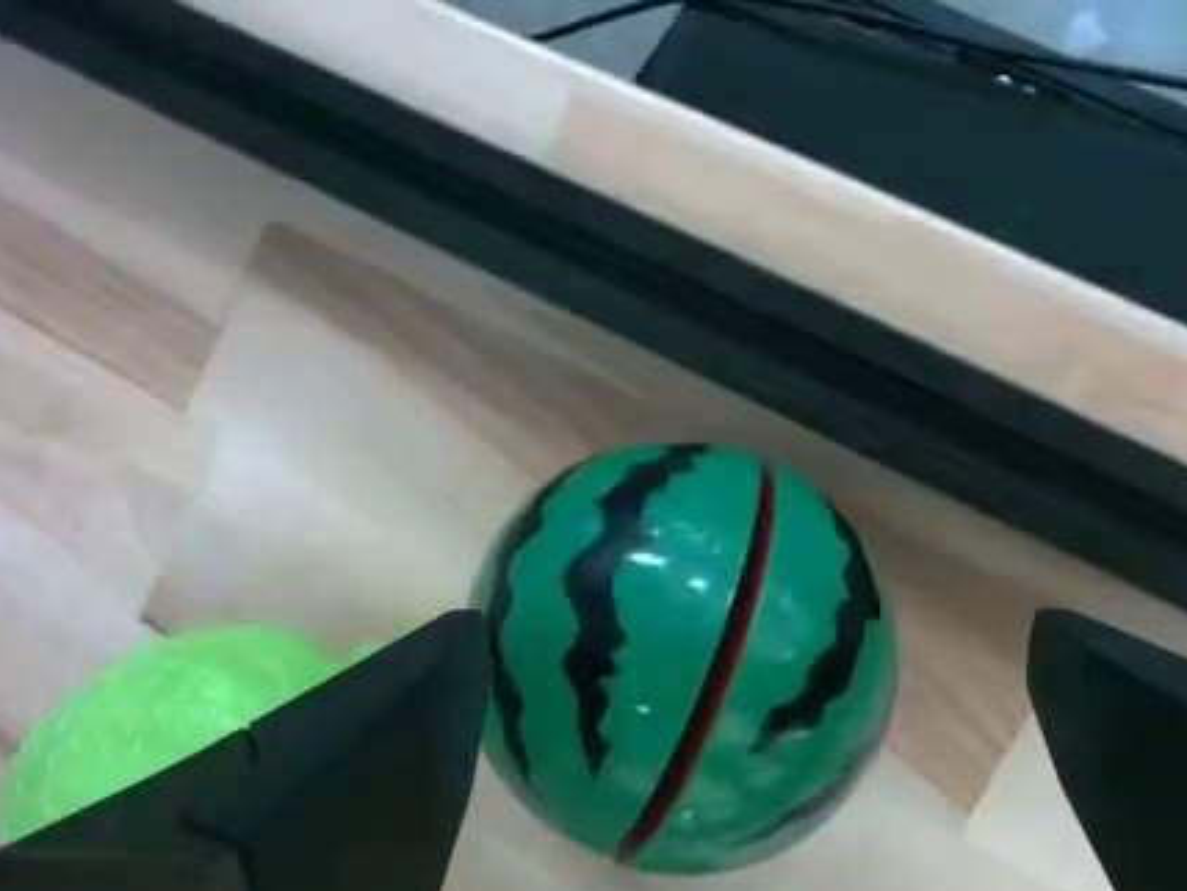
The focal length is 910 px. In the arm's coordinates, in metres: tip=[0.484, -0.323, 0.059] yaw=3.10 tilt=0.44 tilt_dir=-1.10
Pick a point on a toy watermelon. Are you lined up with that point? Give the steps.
Toy watermelon: at (682, 657)
Where the gripper would land: (787, 647)
Offset right in the picture ≈ -0.012 m
Offset up in the picture ≈ 0.000 m
Picture right, in the arm's axes = (cos(yaw), sin(yaw)) = (cos(3.10), sin(3.10)) = (-0.999, 0.042)
Picture up, in the arm's axes = (-sin(yaw), cos(yaw)) = (-0.042, -0.999)
Move = offset right × picture right + offset up × picture up = -0.012 × (-0.999, 0.042) + 0.000 × (-0.042, -0.999) = (0.012, -0.001) m
Goal = tip + move = (0.484, -0.323) + (0.012, -0.001) = (0.496, -0.324) m
Length of the move = √(0.012² + (-0.001)²) = 0.012 m
Lined up (within 0.02 m)? 0.012 < 0.02, so yes
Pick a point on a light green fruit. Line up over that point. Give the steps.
Light green fruit: at (164, 726)
Where the gripper would land: (787, 647)
Offset right in the picture ≈ -0.099 m
Offset up in the picture ≈ -0.017 m
Picture right, in the arm's axes = (cos(yaw), sin(yaw)) = (cos(3.10), sin(3.10)) = (-0.999, 0.042)
Picture up, in the arm's axes = (-sin(yaw), cos(yaw)) = (-0.042, -0.999)
Move = offset right × picture right + offset up × picture up = -0.099 × (-0.999, 0.042) + (-0.017) × (-0.042, -0.999) = (0.100, 0.013) m
Goal = tip + move = (0.484, -0.323) + (0.100, 0.013) = (0.584, -0.310) m
Length of the move = √(0.100² + 0.013²) = 0.101 m
Lined up to begin with (within 0.02 m)? 0.101 ≥ 0.02, so no
